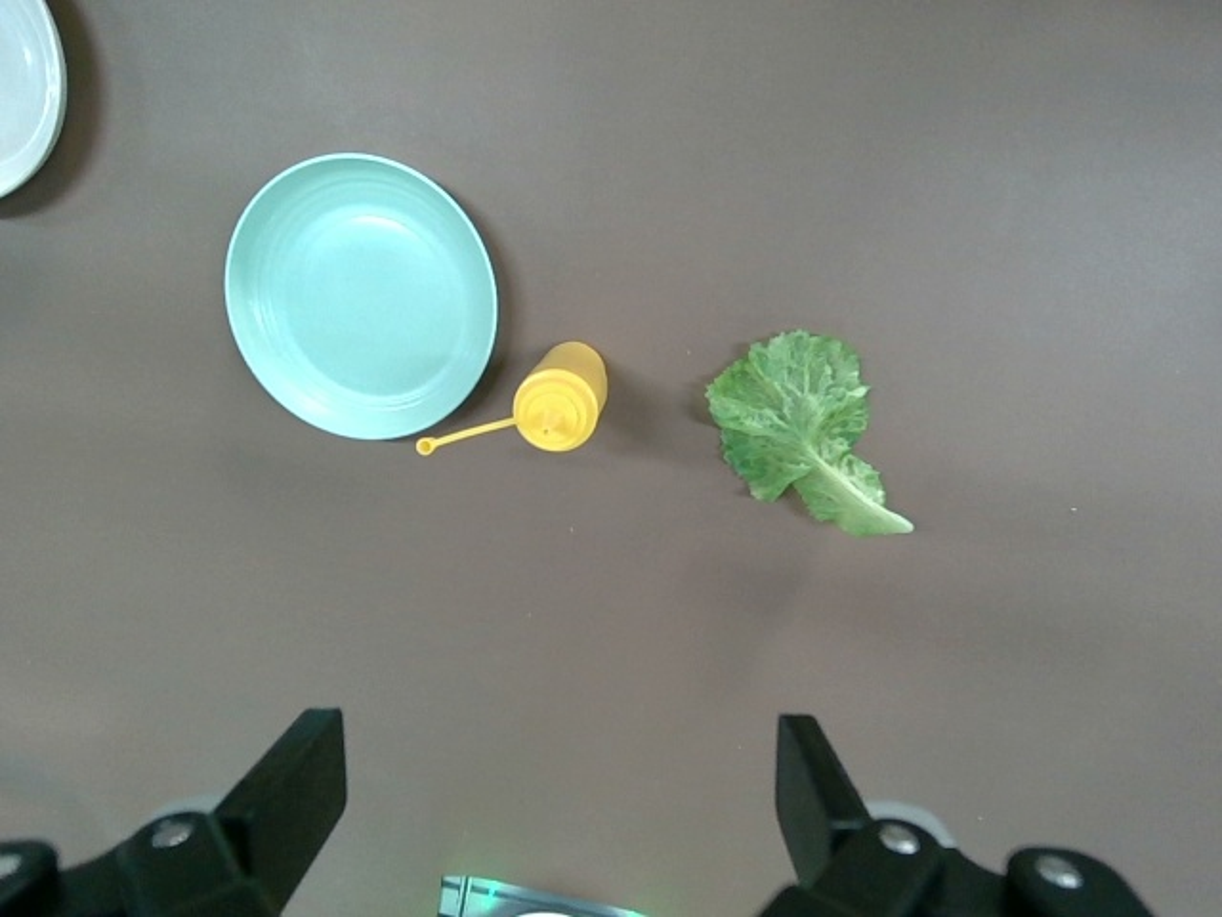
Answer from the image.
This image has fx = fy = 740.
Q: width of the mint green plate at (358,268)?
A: 19.6 cm
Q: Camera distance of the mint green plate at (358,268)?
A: 53.5 cm
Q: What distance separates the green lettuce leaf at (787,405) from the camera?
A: 52.8 cm
